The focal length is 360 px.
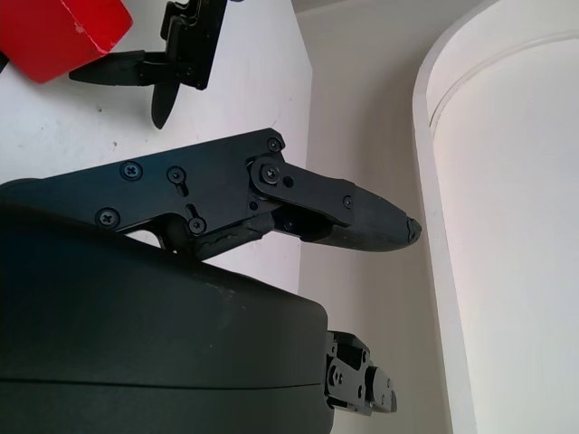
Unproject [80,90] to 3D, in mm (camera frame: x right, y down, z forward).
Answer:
(-147, -86, 238)

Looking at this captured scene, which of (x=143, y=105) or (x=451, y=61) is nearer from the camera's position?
(x=143, y=105)

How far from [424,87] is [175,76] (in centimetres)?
74.9

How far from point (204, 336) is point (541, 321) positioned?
0.804m

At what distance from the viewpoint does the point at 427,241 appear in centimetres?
70.0

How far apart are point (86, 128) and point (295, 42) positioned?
0.704m

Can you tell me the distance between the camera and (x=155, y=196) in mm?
76

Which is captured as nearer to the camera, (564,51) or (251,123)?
(251,123)

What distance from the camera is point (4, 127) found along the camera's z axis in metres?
0.190

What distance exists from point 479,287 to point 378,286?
0.207 meters

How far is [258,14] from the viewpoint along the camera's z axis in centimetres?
59.5

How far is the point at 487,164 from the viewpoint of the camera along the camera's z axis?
33.87 inches

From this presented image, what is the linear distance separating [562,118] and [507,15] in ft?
1.069

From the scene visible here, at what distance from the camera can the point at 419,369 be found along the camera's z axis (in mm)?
672

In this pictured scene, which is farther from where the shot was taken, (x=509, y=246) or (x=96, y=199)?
(x=509, y=246)

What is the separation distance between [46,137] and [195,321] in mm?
211

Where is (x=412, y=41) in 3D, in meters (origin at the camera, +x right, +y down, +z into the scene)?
(0.333, -0.507, 1.012)

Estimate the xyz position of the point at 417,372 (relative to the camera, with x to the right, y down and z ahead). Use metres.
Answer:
(0.229, 0.295, 0.671)

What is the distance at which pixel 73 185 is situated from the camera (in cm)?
6.7

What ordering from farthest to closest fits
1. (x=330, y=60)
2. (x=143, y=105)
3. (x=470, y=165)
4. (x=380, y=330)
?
(x=330, y=60) > (x=470, y=165) > (x=380, y=330) > (x=143, y=105)

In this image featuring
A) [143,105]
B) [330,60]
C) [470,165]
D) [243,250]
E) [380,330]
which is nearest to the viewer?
[143,105]

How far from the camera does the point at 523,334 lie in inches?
26.61

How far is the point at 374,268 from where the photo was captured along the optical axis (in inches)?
30.11
